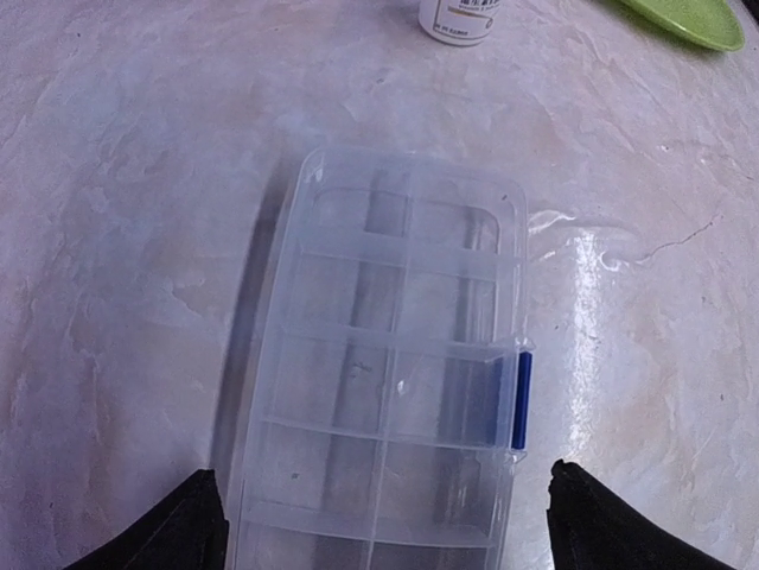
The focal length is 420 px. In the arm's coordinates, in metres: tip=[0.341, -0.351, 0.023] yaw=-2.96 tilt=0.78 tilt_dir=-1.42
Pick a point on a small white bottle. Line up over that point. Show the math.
Small white bottle: at (457, 23)
Going straight down, the gripper lands at: (384, 484)
Gap right in the picture ~ 0.033 m
Gap up in the picture ~ 0.167 m
Picture right, in the arm's axes = (cos(yaw), sin(yaw)) = (cos(-2.96), sin(-2.96)) = (-0.984, -0.181)
Picture up, in the arm's axes = (-sin(yaw), cos(yaw)) = (0.181, -0.984)
Move = gap right * picture right + gap up * picture up = 0.033 * (-0.984, -0.181) + 0.167 * (0.181, -0.984) = (-0.002, -0.170) m
New position = tip + move = (0.341, -0.351) + (-0.002, -0.170) = (0.339, -0.521) m
Distance to move = sqrt((-0.002)**2 + (-0.170)**2) = 0.170 m
Lined up before moving (within 0.02 m)? 0.170 >= 0.02, so no
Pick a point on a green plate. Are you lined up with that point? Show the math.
Green plate: at (691, 17)
Going straight down, the gripper lands at: (384, 484)
Gap right in the picture ~ 0.219 m
Gap up in the picture ~ 0.251 m
Picture right, in the arm's axes = (cos(yaw), sin(yaw)) = (cos(-2.96), sin(-2.96)) = (-0.984, -0.181)
Picture up, in the arm's axes = (-sin(yaw), cos(yaw)) = (0.181, -0.984)
Move = gap right * picture right + gap up * picture up = 0.219 * (-0.984, -0.181) + 0.251 * (0.181, -0.984) = (-0.170, -0.287) m
New position = tip + move = (0.341, -0.351) + (-0.170, -0.287) = (0.171, -0.638) m
Distance to move = sqrt((-0.170)**2 + (-0.287)**2) = 0.334 m
Lined up (within 0.02 m)? 0.334 >= 0.02, so no
